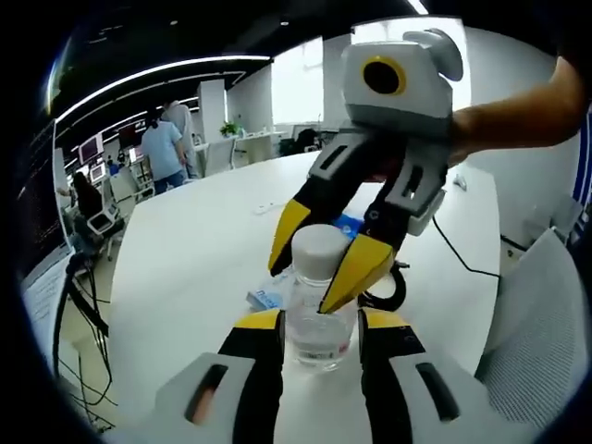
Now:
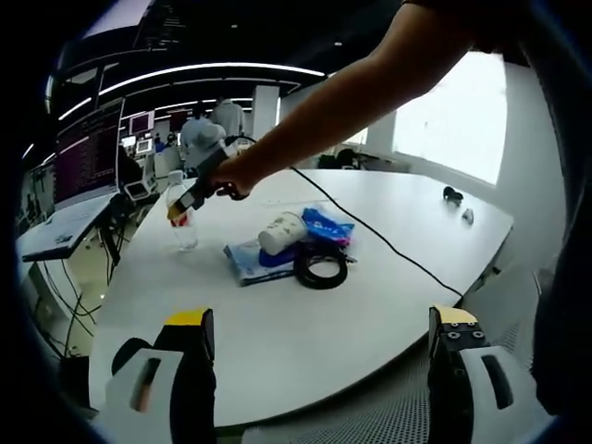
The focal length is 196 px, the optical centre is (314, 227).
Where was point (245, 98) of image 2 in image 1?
[190, 98]
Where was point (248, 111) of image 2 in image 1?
[195, 111]
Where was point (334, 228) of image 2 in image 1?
hidden
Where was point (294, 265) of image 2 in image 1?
hidden
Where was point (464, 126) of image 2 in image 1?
hidden
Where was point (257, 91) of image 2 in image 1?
[202, 87]
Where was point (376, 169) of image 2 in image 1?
hidden
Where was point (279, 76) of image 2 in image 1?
[223, 67]
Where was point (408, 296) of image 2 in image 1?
[462, 287]
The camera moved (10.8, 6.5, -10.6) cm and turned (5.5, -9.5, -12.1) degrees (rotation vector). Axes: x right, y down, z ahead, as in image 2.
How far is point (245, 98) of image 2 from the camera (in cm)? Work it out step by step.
Same point in image 1: (190, 98)
Lens distortion: too large to triangulate
Depth by eye ≈ 506.6 cm
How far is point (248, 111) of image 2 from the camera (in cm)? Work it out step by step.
Same point in image 1: (195, 111)
Lens distortion: too large to triangulate
Depth by eye ≈ 522.1 cm
